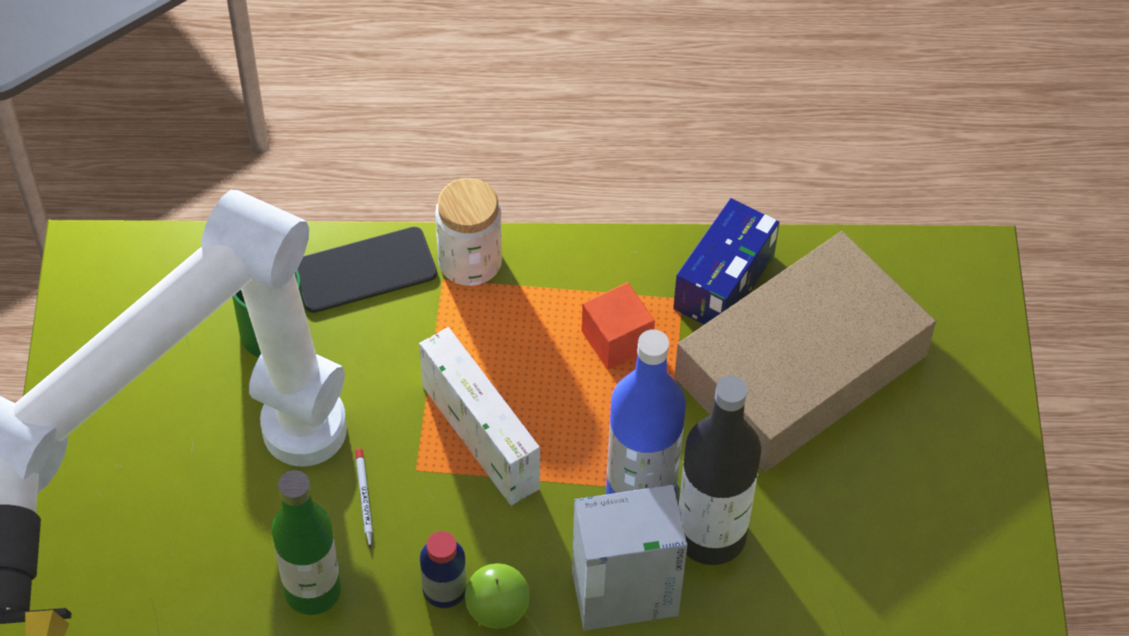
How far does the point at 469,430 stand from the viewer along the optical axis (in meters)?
2.522

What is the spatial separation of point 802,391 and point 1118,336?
1181 millimetres

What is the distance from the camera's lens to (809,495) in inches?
99.90

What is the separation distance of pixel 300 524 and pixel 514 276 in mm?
493

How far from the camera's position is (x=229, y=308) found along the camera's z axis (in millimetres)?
2657

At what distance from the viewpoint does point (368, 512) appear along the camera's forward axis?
2512mm

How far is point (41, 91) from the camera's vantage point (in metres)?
3.776

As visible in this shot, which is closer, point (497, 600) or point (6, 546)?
point (6, 546)

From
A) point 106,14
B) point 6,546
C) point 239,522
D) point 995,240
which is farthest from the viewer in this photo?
point 106,14

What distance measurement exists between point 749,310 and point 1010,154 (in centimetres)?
128.5

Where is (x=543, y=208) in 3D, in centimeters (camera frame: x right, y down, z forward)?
(-3.2, -17.0, 366.4)

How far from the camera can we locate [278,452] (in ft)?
8.311

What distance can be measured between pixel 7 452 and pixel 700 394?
786mm

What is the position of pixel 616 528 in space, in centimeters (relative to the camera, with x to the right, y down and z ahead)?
(5.2, 20.8, 233.0)

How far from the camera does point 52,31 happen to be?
3252 millimetres

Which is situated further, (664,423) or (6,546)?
(664,423)

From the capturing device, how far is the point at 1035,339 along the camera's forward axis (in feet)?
11.633
